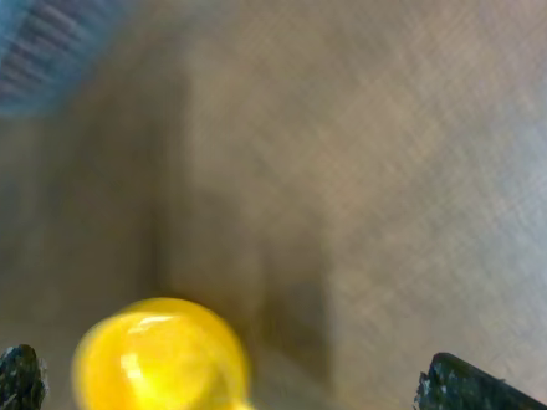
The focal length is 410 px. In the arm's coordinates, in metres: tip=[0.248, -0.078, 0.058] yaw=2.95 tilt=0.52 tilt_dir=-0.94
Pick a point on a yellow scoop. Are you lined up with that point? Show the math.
Yellow scoop: pixel (160, 364)
Going straight down, the gripper lands at: (304, 300)
Error right in the picture ≈ -0.062 m
Error up in the picture ≈ -0.034 m
Picture right, in the arm's axes = (cos(yaw), sin(yaw)) = (cos(2.95), sin(2.95)) = (-0.982, 0.190)
Picture up, in the arm's axes = (-sin(yaw), cos(yaw)) = (-0.190, -0.982)
Move = error right × picture right + error up × picture up = -0.062 × (-0.982, 0.190) + (-0.034) × (-0.190, -0.982) = (0.067, 0.022) m
Target = tip + move = (0.248, -0.078) + (0.067, 0.022) = (0.315, -0.056) m
Distance to move = √(0.067² + 0.022²) = 0.071 m
Lined up (within 0.02 m)? 0.071 ≥ 0.02, so no
